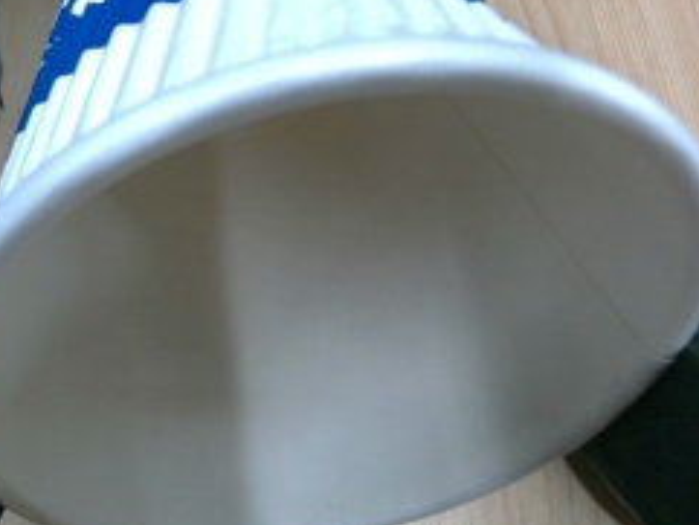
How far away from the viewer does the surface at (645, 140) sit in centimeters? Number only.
5.5
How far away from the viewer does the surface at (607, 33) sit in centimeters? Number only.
28.2
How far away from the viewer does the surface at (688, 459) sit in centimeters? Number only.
7.6
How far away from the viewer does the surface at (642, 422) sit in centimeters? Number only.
8.2
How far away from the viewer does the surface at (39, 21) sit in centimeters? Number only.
24.3
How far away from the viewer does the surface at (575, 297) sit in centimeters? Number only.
8.0
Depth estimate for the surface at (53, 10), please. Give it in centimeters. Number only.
24.7
